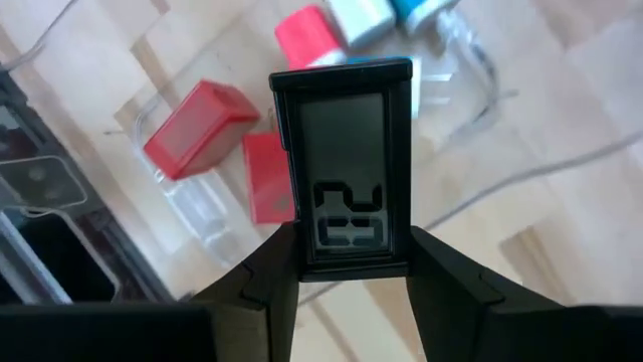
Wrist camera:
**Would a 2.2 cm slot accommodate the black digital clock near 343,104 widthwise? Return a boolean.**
false

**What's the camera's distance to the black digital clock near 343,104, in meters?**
0.089 m

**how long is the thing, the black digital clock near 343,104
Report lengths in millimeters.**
62 mm

